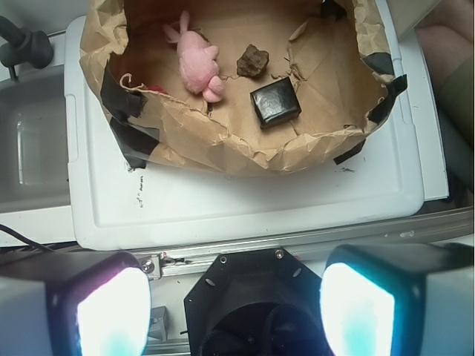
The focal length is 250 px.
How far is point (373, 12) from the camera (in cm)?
17.8
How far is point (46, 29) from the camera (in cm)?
29.8
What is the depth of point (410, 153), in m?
0.280
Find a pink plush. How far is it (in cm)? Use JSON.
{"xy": [198, 66], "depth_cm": 25.2}
